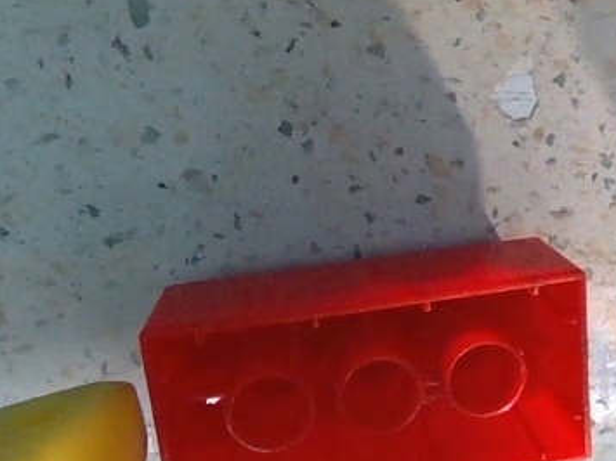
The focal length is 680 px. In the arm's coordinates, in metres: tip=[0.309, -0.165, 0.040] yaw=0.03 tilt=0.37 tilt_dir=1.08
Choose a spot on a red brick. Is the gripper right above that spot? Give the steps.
Red brick: pixel (365, 375)
Spot straight below the gripper: (402, 400)
Error right in the image ~ -0.006 m
Error up in the image ~ 0.003 m
Image right, in the arm's axes = (cos(yaw), sin(yaw)) = (cos(0.03), sin(0.03)) = (1.000, 0.030)
Image up, in the arm's axes = (-sin(yaw), cos(yaw)) = (-0.030, 1.000)
Move = error right * image right + error up * image up = -0.006 * (1.000, 0.030) + 0.003 * (-0.030, 1.000) = (-0.006, 0.003) m
New position = tip + move = (0.309, -0.165) + (-0.006, 0.003) = (0.303, -0.162) m
Distance to move = sqrt((-0.006)**2 + 0.003**2) = 0.007 m
Lined up (within 0.02 m)? 0.007 < 0.02, so yes
